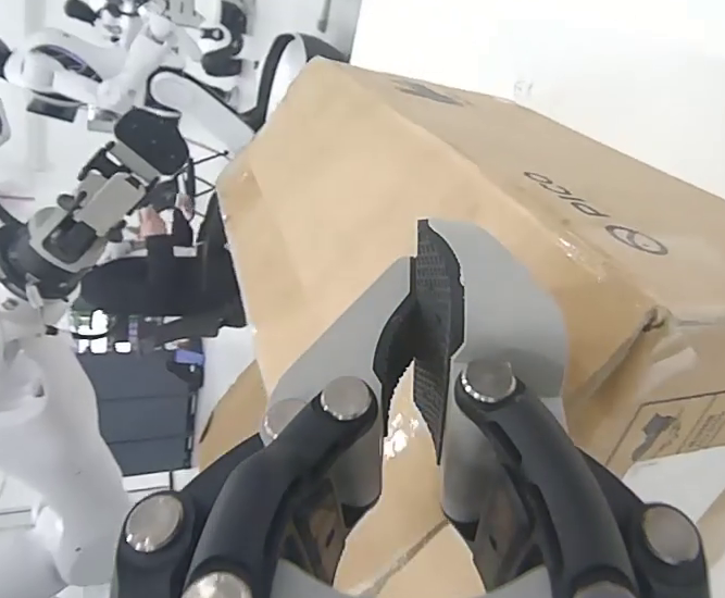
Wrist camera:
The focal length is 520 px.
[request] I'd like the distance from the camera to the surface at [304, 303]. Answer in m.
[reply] The camera is 0.211 m from the surface at [304, 303].
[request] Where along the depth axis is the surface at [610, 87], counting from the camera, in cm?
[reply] The surface at [610, 87] sits about 30.2 cm away.
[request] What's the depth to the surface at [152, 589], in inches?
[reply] Around 2.7 in.
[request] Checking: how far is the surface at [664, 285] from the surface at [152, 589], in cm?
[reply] Close to 11.1 cm.
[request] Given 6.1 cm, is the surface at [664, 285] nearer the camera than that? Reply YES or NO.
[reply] NO
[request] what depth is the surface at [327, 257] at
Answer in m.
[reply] 0.212 m from the camera.
